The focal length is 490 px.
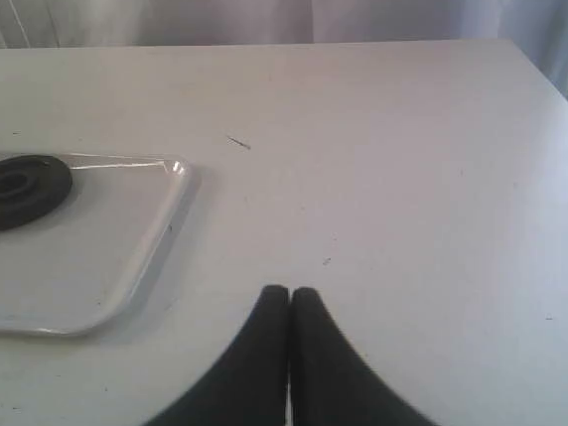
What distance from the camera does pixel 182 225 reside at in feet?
1.290

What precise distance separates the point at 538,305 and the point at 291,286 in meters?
0.151

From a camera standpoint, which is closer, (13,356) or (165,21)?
(13,356)

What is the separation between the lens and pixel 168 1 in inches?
25.19

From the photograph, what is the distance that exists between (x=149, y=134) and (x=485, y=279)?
35.0 centimetres

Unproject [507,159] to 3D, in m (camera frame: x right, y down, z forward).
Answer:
(0.186, -0.045, 0.405)

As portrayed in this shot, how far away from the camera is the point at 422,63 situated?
22.14 inches

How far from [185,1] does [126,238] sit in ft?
1.295

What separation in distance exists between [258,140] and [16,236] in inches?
8.78

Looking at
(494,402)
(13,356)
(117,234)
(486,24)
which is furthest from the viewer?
(486,24)

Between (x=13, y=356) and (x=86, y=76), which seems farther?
(x=86, y=76)

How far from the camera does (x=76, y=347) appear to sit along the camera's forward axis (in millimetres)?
314

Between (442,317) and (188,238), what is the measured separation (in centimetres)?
19.3

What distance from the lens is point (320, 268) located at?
34.0cm

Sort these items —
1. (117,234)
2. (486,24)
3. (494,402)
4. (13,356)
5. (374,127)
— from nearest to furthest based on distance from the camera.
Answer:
(494,402)
(13,356)
(117,234)
(374,127)
(486,24)

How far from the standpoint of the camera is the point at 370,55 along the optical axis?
59.9 centimetres

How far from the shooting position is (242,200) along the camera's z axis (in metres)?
0.410

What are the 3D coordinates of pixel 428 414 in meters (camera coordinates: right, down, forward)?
(0.073, 0.102, 0.255)

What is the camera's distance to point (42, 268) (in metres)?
0.362

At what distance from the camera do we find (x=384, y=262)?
33.6 centimetres

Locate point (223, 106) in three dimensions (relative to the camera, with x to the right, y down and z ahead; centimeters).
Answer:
(-6.7, -11.8, 54.0)

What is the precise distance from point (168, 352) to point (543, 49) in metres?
0.609
